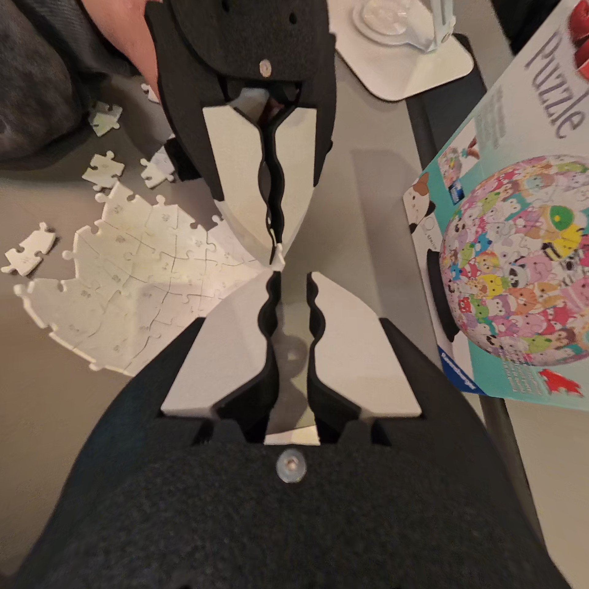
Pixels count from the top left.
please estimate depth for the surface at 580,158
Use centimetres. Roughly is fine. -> 12
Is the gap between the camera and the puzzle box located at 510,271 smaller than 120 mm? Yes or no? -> no
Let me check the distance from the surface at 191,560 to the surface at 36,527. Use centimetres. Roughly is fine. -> 21
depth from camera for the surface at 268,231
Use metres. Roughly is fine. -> 0.15
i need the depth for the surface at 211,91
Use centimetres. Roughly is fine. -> 11
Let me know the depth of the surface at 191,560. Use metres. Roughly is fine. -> 0.04
